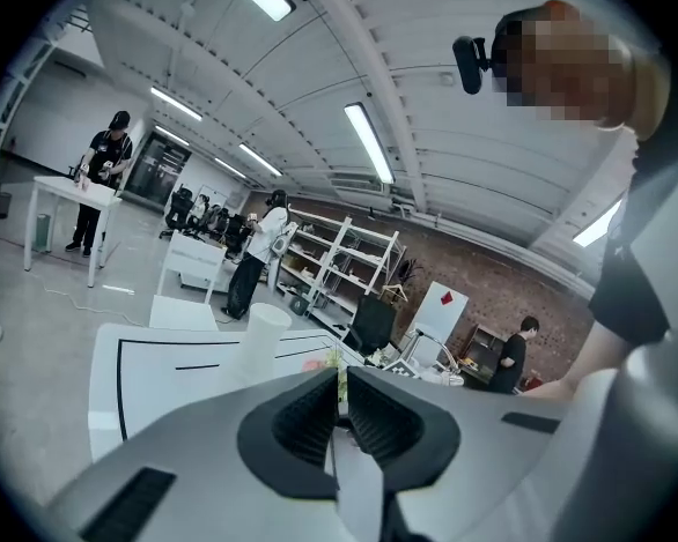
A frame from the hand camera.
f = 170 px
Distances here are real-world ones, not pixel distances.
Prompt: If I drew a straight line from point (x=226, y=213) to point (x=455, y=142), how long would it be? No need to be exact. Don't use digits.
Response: eighteen feet

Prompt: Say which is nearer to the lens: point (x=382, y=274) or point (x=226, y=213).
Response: point (x=382, y=274)

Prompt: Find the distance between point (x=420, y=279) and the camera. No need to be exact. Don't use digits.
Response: nine feet

